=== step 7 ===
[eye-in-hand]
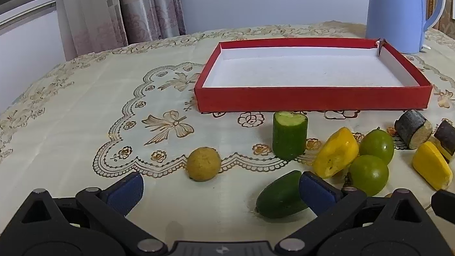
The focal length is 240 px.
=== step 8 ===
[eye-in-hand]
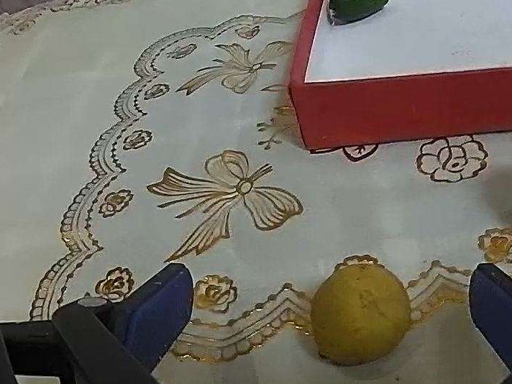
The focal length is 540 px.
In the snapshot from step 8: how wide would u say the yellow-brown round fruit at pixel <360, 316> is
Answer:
I'd estimate 2.9 cm.
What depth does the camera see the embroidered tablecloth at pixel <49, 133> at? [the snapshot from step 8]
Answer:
Roughly 30.7 cm.
